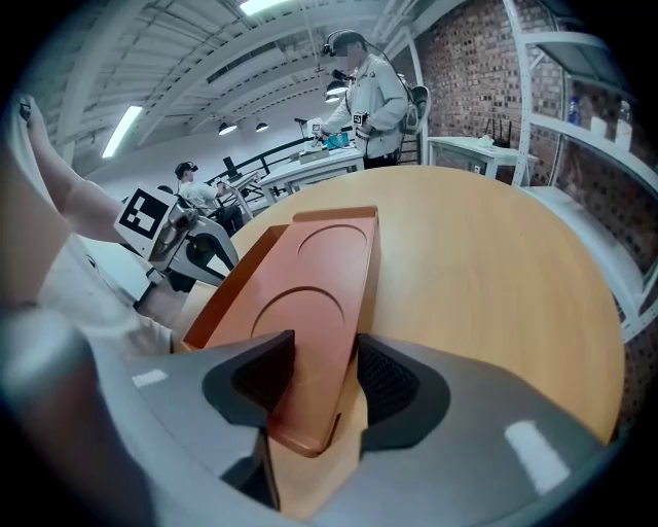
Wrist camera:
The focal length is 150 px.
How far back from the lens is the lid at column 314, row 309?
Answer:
Around 132 mm
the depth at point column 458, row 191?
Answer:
Around 346 mm
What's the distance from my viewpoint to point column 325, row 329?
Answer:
Around 119 mm
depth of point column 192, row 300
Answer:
Around 331 mm
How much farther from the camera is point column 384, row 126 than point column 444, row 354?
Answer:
Around 819 mm
